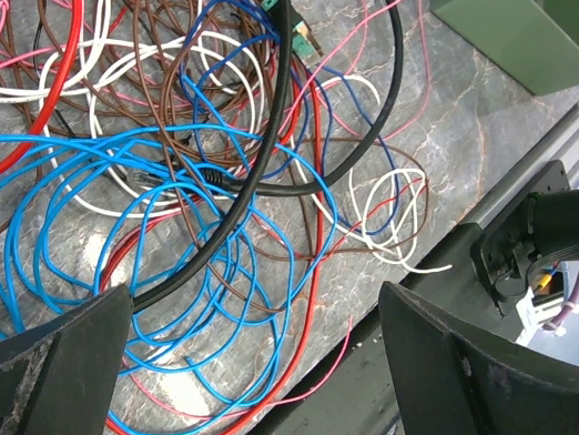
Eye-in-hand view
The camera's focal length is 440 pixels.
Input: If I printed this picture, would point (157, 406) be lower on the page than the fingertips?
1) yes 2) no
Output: 1
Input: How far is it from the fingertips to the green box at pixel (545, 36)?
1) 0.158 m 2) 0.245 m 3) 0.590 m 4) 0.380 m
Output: 4
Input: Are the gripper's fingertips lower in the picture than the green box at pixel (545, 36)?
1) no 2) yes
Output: 2
